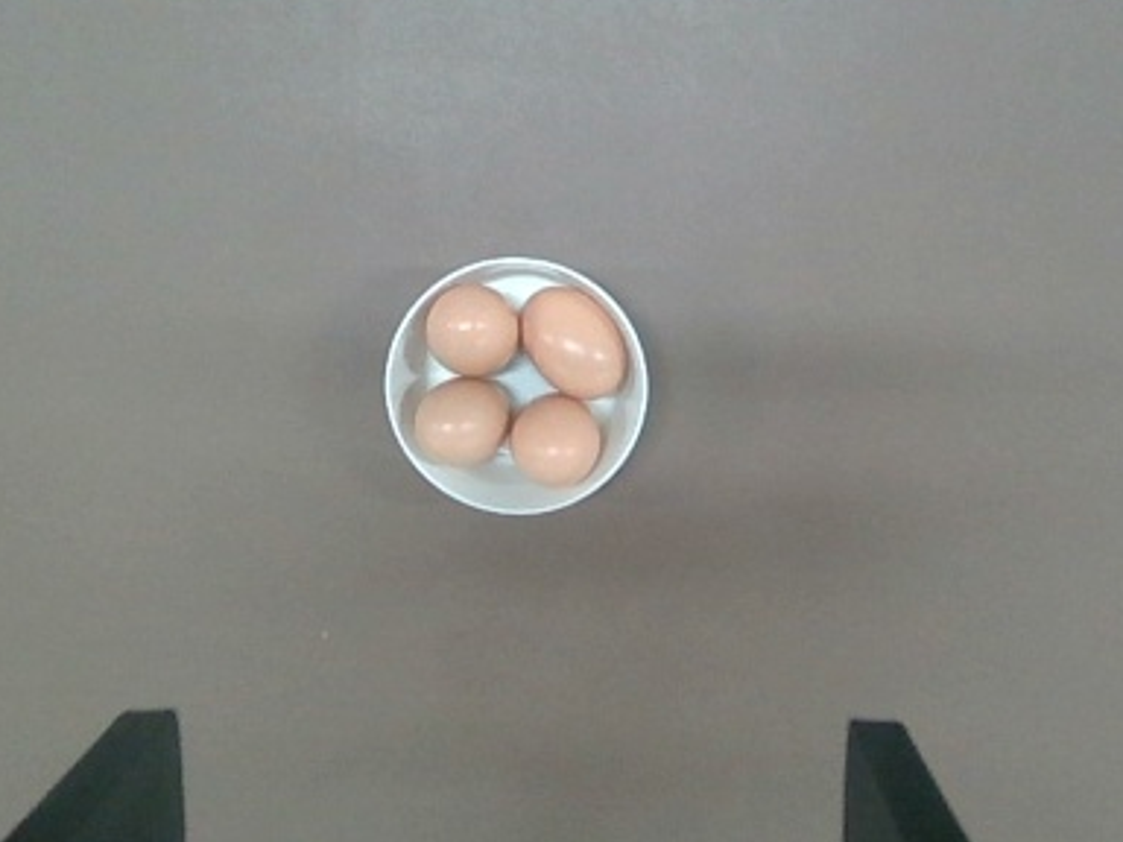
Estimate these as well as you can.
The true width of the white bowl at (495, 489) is 5 in.
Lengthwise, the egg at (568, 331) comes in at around 2 in.
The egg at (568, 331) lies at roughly 20 in from the camera.
